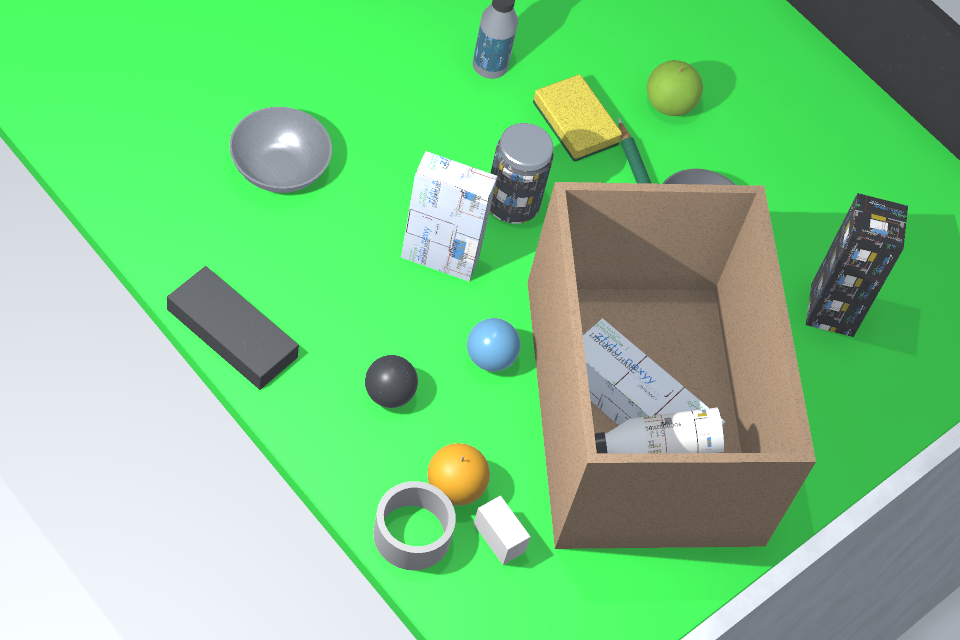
depth reading for the box at (x=448, y=215) - 7.7 ft
depth reading for the bottle at (x=495, y=39) - 8.4 ft
depth reading for the sponge at (x=577, y=117) - 8.5 ft
depth reading for the spot at (x=592, y=271) - 7.9 ft
depth reading for the block at (x=501, y=530) - 7.2 ft
